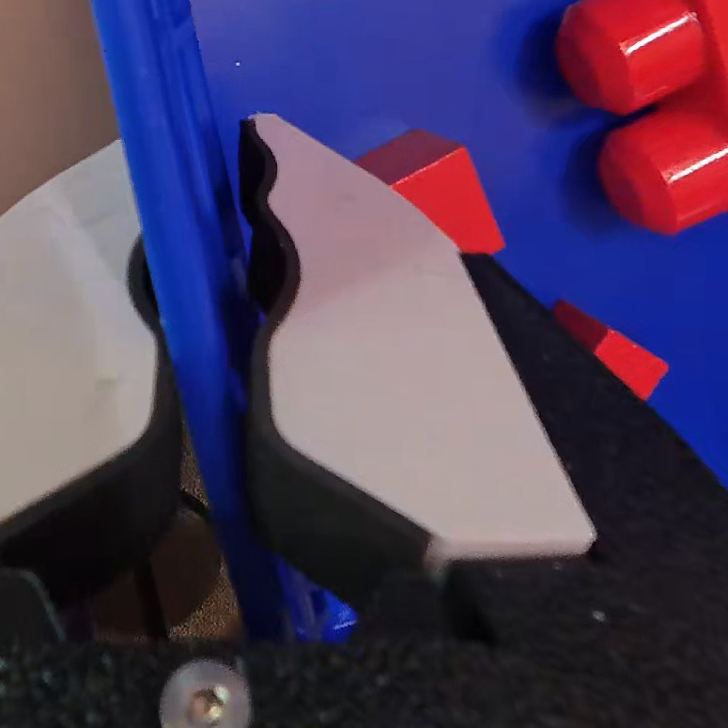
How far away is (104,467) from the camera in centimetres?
6.8

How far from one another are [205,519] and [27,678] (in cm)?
96.1

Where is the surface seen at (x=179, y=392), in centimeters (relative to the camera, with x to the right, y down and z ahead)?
(-2.1, 0.3, 8.3)

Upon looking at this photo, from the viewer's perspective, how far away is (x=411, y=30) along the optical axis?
166 millimetres

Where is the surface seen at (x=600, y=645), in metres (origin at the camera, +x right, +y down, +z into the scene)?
(0.016, 0.019, 0.067)

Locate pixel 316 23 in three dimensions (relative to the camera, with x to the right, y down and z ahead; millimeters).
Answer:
(-11, -76, 159)

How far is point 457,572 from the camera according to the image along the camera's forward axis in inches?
2.74

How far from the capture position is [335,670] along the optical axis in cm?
5.7

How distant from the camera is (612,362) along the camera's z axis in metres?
0.198

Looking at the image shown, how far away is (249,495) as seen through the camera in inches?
3.30

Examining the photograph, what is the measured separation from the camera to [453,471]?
7.5cm

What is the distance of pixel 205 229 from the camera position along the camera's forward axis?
0.084 metres

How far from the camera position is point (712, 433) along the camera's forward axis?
24.6cm
